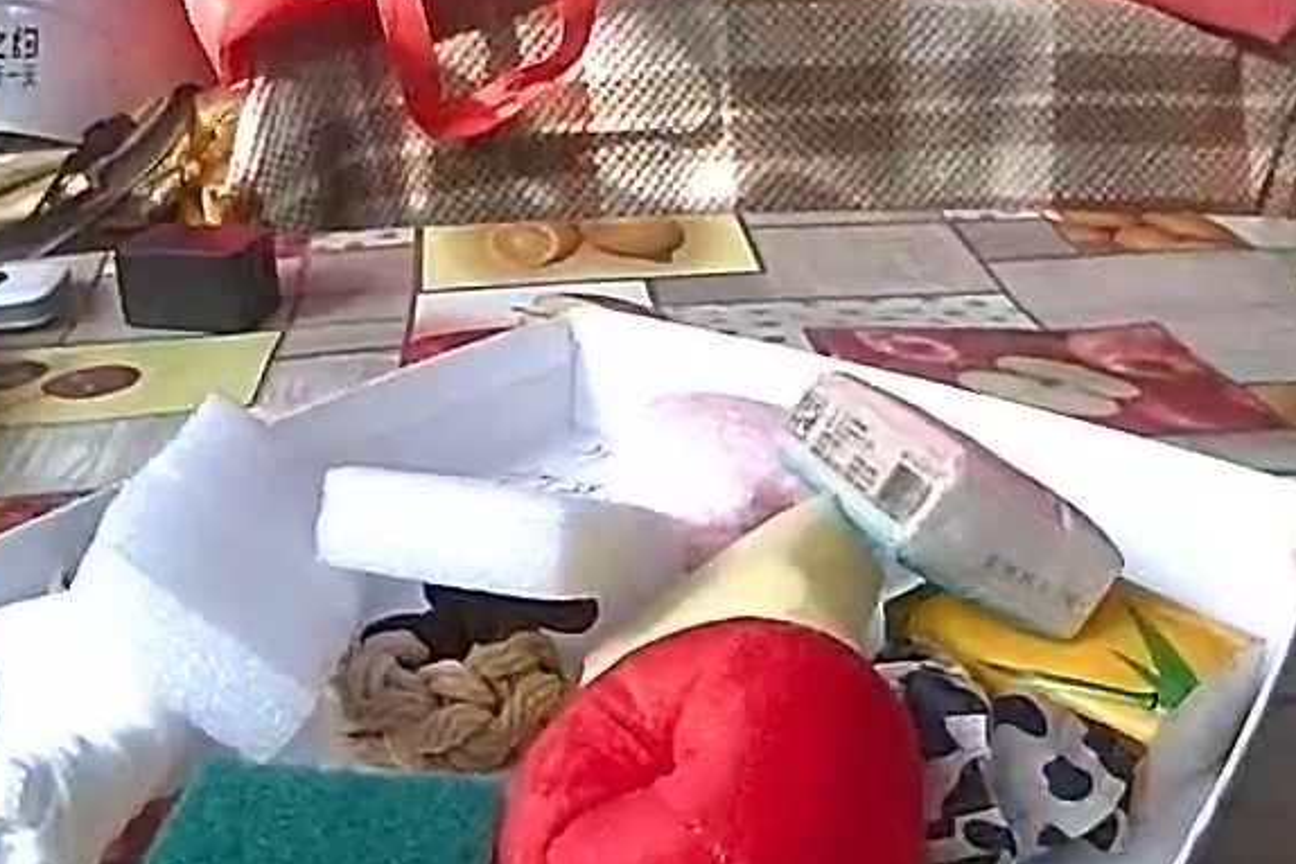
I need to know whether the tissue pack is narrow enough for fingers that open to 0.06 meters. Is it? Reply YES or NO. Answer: YES
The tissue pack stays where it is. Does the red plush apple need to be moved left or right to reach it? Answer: Right
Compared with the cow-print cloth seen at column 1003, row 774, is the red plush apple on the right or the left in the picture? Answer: Left
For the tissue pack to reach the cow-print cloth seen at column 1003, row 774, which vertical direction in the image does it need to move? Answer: Down
